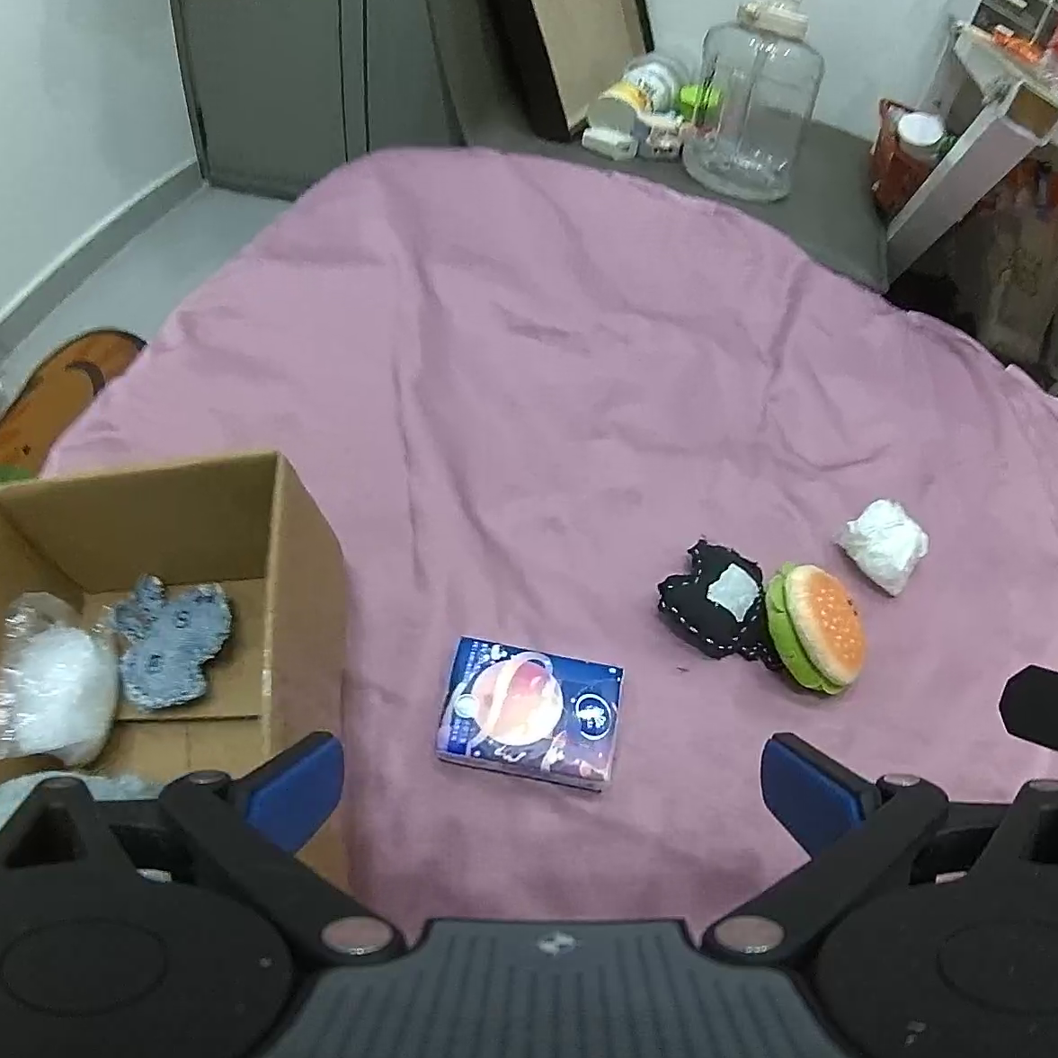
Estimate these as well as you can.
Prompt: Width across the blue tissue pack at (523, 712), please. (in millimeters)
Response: 71 millimeters

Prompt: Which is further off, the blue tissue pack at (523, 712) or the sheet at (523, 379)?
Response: The sheet

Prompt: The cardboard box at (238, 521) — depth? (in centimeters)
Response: 25.9 centimeters

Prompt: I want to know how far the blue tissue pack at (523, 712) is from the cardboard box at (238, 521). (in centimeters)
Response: 14.3 centimeters

